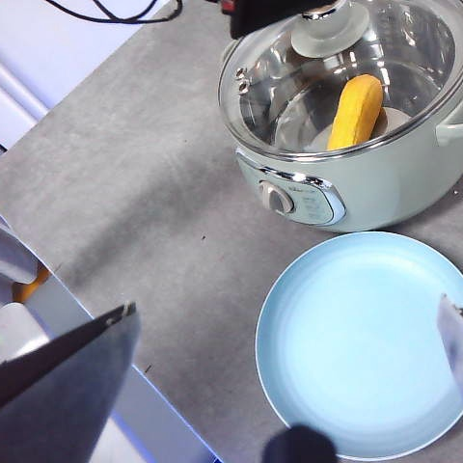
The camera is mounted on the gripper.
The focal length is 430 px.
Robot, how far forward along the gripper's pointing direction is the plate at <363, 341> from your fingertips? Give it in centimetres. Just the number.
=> 21.1
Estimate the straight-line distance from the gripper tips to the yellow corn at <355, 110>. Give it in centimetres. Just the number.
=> 33.1
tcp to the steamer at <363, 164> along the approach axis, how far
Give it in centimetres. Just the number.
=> 22.8
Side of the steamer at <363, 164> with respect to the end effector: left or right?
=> right
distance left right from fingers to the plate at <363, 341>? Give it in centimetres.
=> 6.3 right
